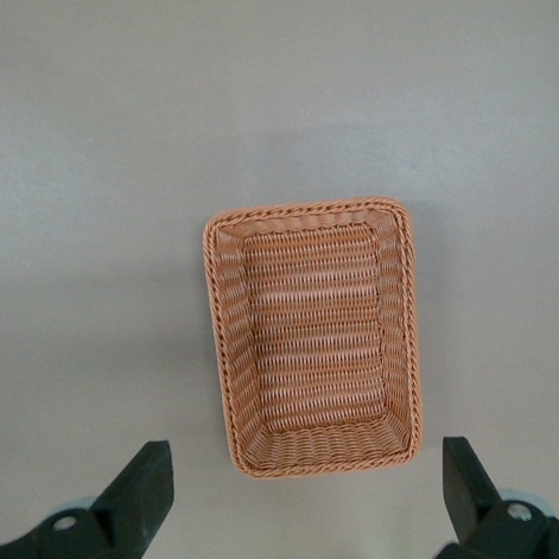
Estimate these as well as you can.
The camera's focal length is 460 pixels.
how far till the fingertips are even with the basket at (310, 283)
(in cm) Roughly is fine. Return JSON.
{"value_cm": 44}

